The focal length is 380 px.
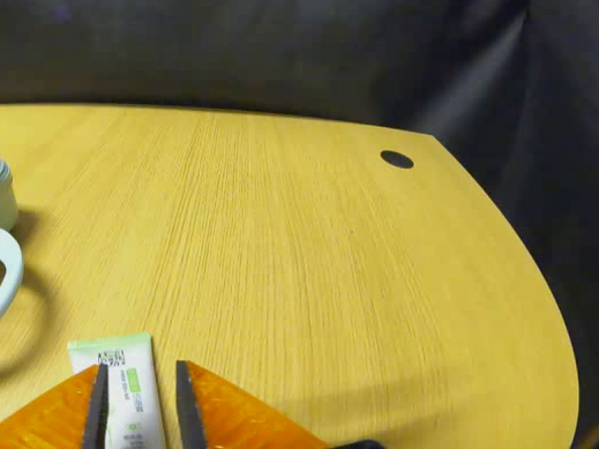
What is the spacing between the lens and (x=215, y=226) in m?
0.366

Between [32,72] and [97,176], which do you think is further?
[32,72]

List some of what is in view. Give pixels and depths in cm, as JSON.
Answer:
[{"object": "white tube", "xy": [130, 413], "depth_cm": 18.8}, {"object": "wooden table", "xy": [298, 270], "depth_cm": 34.2}]

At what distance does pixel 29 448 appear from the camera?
0.206ft

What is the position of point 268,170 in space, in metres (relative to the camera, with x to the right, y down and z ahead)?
(-0.039, -0.080, 0.483)

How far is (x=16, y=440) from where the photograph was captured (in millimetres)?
64

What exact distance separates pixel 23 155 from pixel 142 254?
0.289 meters

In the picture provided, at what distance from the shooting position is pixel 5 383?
0.559 ft

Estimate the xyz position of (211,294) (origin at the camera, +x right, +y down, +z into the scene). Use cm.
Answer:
(-7.0, 6.6, 29.5)

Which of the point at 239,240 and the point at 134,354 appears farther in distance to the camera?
the point at 239,240

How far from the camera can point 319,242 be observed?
38.1 centimetres

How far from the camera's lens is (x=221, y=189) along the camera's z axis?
42.2cm

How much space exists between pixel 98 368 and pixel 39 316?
161mm

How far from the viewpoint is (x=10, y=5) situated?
380mm

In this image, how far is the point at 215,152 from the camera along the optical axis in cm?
49.5

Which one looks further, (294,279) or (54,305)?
(294,279)

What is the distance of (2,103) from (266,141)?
53.0cm

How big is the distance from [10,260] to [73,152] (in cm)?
28.8
